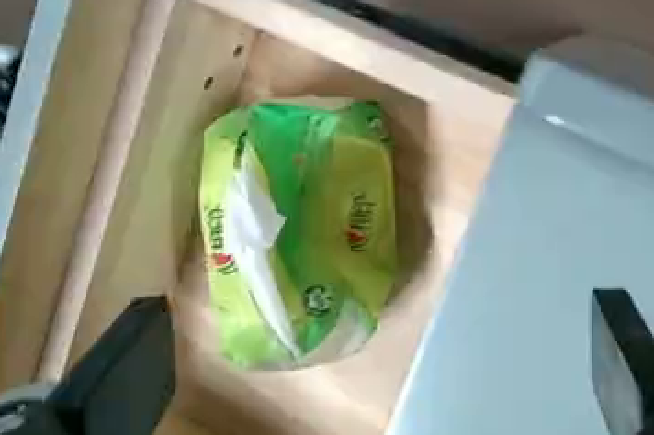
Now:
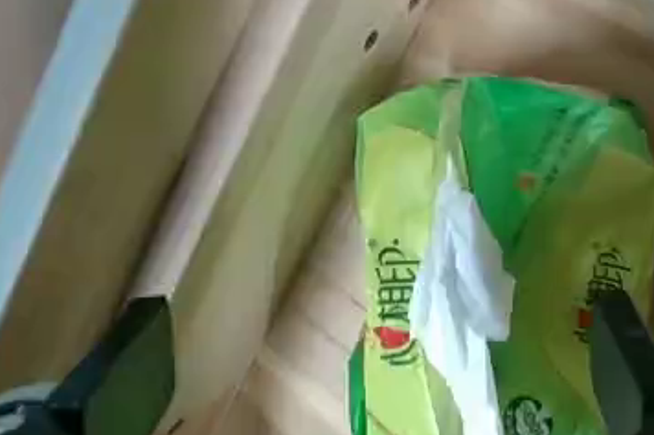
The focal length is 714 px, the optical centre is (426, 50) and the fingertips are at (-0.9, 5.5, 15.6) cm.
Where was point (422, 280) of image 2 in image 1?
[225, 225]
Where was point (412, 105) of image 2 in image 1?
[225, 124]
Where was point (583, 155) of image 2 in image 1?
[324, 142]
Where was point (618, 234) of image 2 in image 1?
[363, 184]
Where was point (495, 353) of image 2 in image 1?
[289, 262]
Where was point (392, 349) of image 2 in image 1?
[222, 265]
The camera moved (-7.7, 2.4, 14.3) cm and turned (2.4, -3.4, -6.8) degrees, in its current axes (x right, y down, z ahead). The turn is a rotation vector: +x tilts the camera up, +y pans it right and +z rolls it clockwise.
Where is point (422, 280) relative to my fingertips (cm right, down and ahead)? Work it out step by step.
Match in image 1: (225, 225)
Lens distortion: small
Without the rotation = (225, 225) rotated by (-2.4, 3.4, 6.8) degrees = (247, 231)
Parallax in x = 247 - 422 = -175 px
Pixels from centre = 247 - 426 = -179 px
Depth = (focal length * move right - pixels from centre * move ahead) / parallax = (714 * (-7.7) - (-179) * 14.3) / (-175) = (-5497.8 - (-2559.7)) / (-175) = -2938.1 / (-175) = 16.8 cm
Right of the camera = (x - centre x) * depth / focal length = (422 - 426) * 16.8 / 714 = -0.1 cm
Down from the camera = (y - centre y) * depth / focal length = (280 - 50) * 16.8 / 714 = 5.4 cm
Offset = (right, down, depth) - fingertips = (-0.1, 5.4, 16.8) - (-0.9, 5.5, 15.6) = (0.8, -0.1, 1.2) cm
Between the fingers? maybe
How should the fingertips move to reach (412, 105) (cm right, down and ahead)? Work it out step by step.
Match in image 1: (225, 124)
Lens distortion: small
Without the rotation = (225, 124) rotated by (-2.4, 3.4, 6.8) degrees = (260, 131)
Parallax in x = 260 - 412 = -152 px
Pixels from centre = 260 - 426 = -166 px
Depth = (focal length * move right - pixels from centre * move ahead) / parallax = (714 * (-7.7) - (-166) * 14.3) / (-152) = (-5497.8 - (-2373.8)) / (-152) = -3124 / (-152) = 20.6 cm
Right of the camera = (x - centre x) * depth / focal length = (412 - 426) * 20.6 / 714 = -0.4 cm
Down from the camera = (y - centre y) * depth / focal length = (105 - 50) * 20.6 / 714 = 1.6 cm
Offset = (right, down, depth) - fingertips = (-0.4, 1.6, 20.6) - (-0.9, 5.5, 15.6) = (0.5, -3.9, 5.0) cm
Between the fingers? no
